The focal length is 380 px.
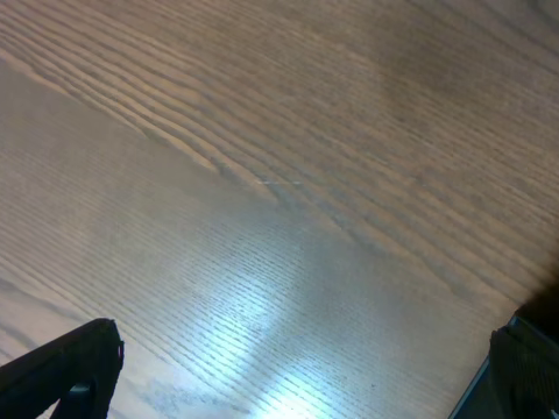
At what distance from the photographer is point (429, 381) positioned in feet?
1.03

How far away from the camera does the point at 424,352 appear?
1.026 feet

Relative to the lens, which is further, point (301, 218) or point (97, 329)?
point (301, 218)

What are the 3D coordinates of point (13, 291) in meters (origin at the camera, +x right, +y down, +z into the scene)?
(-0.258, 0.080, 0.385)

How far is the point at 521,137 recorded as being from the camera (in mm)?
289

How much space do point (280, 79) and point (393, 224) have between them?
155mm

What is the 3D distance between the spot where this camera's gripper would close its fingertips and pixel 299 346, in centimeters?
25.4

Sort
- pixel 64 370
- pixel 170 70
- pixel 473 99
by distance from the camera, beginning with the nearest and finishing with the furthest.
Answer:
pixel 64 370 < pixel 473 99 < pixel 170 70

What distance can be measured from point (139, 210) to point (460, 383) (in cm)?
32.1

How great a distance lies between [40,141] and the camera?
370 mm

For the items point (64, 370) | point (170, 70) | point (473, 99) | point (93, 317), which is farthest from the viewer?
point (93, 317)

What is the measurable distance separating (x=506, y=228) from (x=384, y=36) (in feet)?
0.61

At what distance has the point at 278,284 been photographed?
33.4 cm

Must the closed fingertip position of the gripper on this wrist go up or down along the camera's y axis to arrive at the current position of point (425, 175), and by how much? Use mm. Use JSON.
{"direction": "up", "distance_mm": 62}

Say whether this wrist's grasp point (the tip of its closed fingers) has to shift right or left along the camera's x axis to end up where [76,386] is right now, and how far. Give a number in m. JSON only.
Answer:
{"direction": "left", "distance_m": 0.049}

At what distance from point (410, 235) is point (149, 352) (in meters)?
0.26

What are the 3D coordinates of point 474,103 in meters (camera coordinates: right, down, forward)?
(0.158, -0.086, 0.294)

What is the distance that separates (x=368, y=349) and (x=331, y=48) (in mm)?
259

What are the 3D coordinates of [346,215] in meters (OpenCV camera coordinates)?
(0.057, 0.005, 0.319)

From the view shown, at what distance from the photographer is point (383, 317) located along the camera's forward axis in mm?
318

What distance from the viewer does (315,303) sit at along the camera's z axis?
12.93 inches

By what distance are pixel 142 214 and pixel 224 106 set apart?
123 millimetres

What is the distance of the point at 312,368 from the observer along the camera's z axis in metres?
0.33

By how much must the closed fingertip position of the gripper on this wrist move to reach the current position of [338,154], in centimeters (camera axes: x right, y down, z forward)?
(4.4, -8.0, 22.2)

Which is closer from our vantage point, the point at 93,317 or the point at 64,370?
the point at 64,370

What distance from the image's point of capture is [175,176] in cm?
34.6

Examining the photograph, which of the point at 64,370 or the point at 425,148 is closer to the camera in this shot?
the point at 64,370
